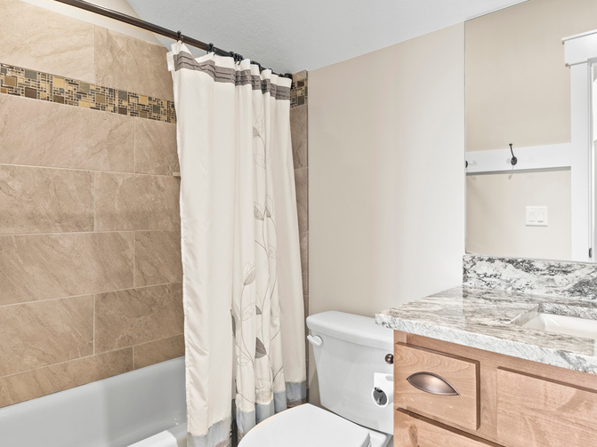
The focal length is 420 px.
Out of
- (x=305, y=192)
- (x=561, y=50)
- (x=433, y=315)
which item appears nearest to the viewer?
(x=433, y=315)

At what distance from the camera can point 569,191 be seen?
1362 millimetres

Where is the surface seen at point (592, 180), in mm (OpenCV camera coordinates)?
(934, -137, 1320)

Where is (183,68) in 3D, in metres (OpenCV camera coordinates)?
(-0.43, -0.58, 1.52)

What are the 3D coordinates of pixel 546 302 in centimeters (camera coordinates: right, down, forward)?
(76, 24, 129)

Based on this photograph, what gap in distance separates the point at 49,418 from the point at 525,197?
6.61ft

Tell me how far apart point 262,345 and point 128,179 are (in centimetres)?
100

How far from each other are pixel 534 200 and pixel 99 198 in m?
1.77

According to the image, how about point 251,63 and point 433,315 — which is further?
point 251,63

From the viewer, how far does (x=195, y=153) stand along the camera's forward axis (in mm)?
1531

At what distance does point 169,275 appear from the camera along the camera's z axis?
2.13 metres

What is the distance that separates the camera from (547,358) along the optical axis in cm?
86

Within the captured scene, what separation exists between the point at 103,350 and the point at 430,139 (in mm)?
1702

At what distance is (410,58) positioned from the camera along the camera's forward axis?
5.62 ft

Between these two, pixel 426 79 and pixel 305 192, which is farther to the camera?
pixel 305 192

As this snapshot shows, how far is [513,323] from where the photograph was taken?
1.09m

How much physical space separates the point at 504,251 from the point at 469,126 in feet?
1.57

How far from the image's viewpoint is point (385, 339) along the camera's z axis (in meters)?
1.57

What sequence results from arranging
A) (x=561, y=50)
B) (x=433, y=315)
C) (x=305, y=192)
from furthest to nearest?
(x=305, y=192)
(x=561, y=50)
(x=433, y=315)

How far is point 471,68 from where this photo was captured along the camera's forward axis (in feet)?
5.09

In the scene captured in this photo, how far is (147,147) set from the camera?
6.68 feet

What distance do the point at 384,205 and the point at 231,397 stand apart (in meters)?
1.02

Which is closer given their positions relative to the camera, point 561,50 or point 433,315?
point 433,315
